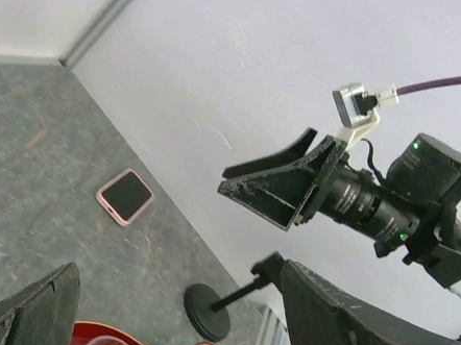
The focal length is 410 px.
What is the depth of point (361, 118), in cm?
41.7
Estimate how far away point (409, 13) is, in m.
0.69
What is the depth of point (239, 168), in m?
0.50
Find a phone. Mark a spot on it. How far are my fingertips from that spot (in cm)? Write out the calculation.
Where the fingertips would meet: at (179, 268), depth ≈ 14.9 cm
Phone: at (124, 196), depth ≈ 74.7 cm
Forward = object depth − fingertip depth = 74.7 − 14.9 = 59.8 cm
Right of the fingertips ≈ -10.7 cm
Down from the fingertips ≈ -5.6 cm
Straight-line distance = √(forward² + right² + down²) = √(59.8² + (-10.7)² + (-5.6)²) = 61.0 cm
